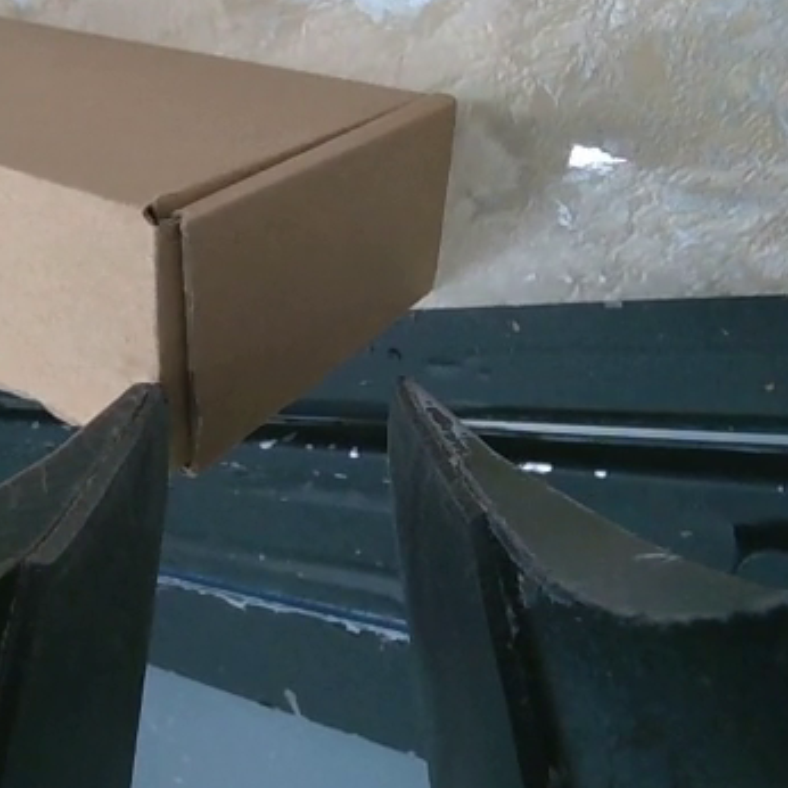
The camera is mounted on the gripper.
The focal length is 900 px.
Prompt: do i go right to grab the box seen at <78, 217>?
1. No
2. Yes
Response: 1

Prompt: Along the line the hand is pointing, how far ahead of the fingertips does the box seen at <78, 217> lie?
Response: 0.023m

